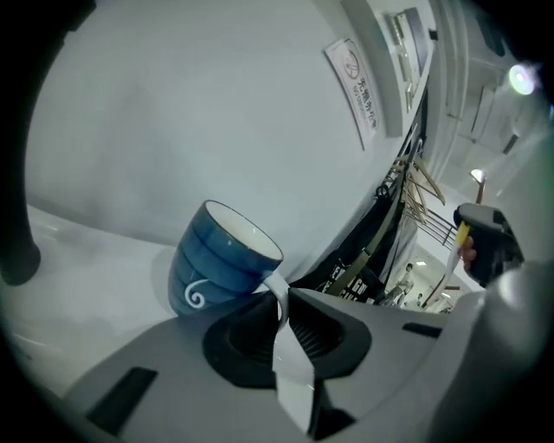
Input: 10 centimeters: is point (312, 177) farther than that from the camera?
[a] Yes [b] No
Output: a
Input: distance from point (312, 177) to point (309, 150)?
[a] 2.8 centimeters [b] 5.4 centimeters [c] 1.4 centimeters
Output: b
Input: How far into the scene is point (283, 175), counting from the camera?
[a] 9.6 centimeters [b] 13.7 centimeters [c] 19.6 centimeters
Output: c
Input: Does point (309, 150) lie beyond 8 centimeters of the camera?
[a] Yes [b] No
Output: a
Input: What distance is point (252, 111) from the camera at?
[a] 19.7 centimeters [b] 12.3 centimeters
Output: b
Input: Can you measure point (341, 193) to point (273, 170)?
[a] 21.3 centimeters [b] 10.8 centimeters [c] 42.1 centimeters
Output: a
Input: From this vantage point, how far off is point (349, 268)?
[a] 31.7 centimeters [b] 63.6 centimeters
Output: a
